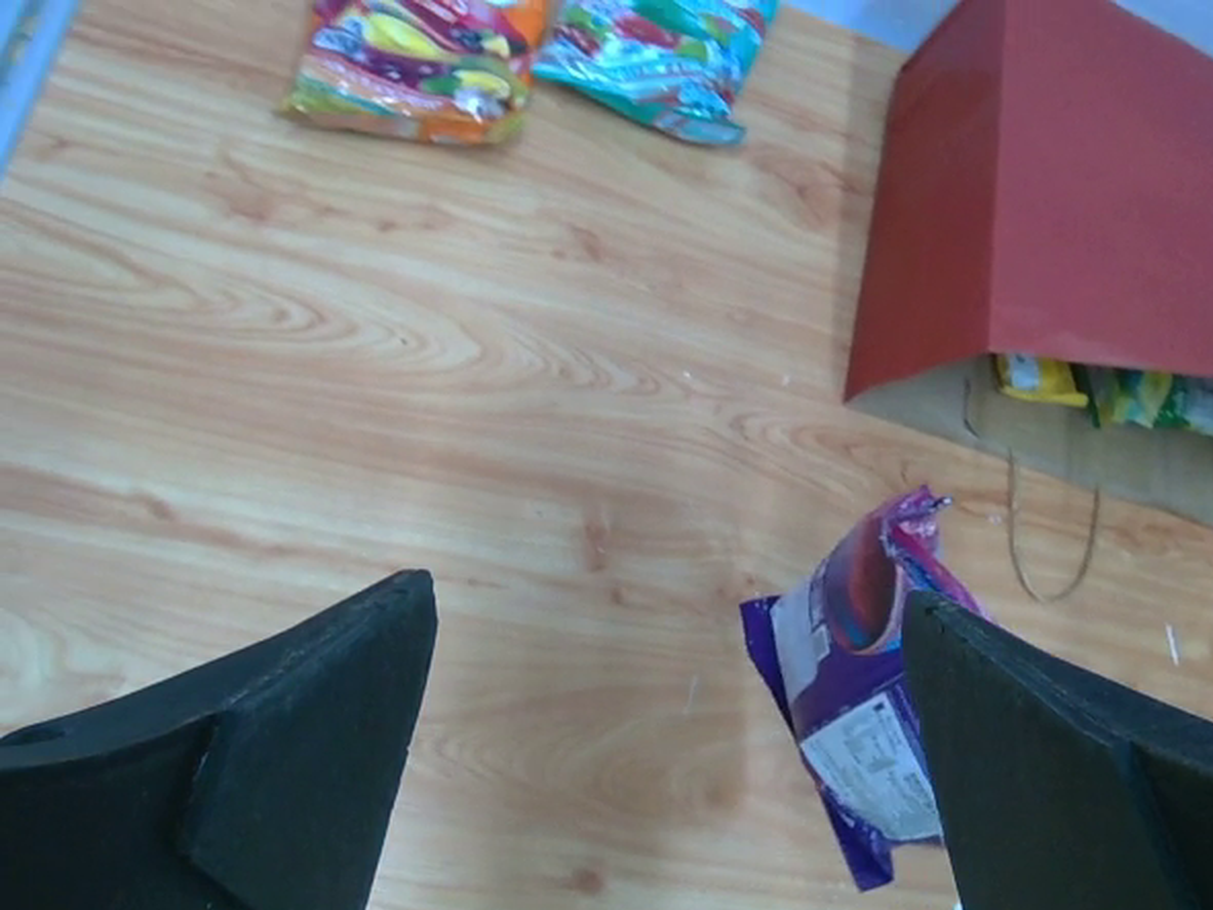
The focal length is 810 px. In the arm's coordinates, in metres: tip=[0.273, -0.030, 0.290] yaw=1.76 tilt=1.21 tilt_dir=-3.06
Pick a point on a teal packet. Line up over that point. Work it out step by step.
Teal packet: pixel (668, 62)
Going straight down, the gripper lands at: (508, 699)
Offset right in the picture ≈ 0.057 m
Offset up in the picture ≈ 0.380 m
Picture right, in the arm's axes = (cos(yaw), sin(yaw)) = (cos(1.76), sin(1.76)) = (-0.188, 0.982)
Picture up, in the arm's axes = (-sin(yaw), cos(yaw)) = (-0.982, -0.188)
Move = offset right * picture right + offset up * picture up = 0.057 * (-0.188, 0.982) + 0.380 * (-0.982, -0.188) = (-0.384, -0.015) m
Target = tip + move = (0.273, -0.030) + (-0.384, -0.015) = (-0.111, -0.045) m
Length of the move = sqrt((-0.384)^2 + (-0.015)^2) = 0.384 m
Lined up before moving (within 0.02 m)? 0.384 >= 0.02, so no
